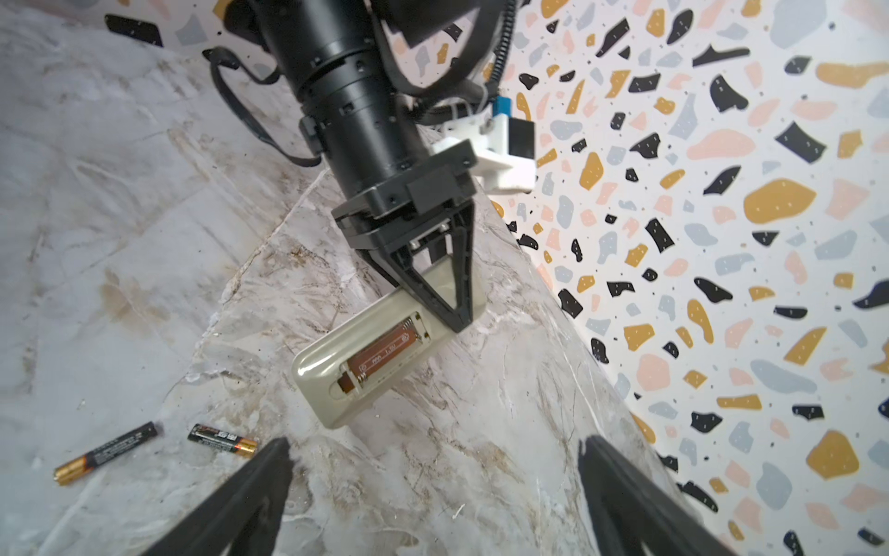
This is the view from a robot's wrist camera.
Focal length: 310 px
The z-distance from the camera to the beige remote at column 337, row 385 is 17.7 cm.
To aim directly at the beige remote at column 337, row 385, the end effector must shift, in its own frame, down.
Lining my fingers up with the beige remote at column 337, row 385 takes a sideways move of 5.5 cm left.
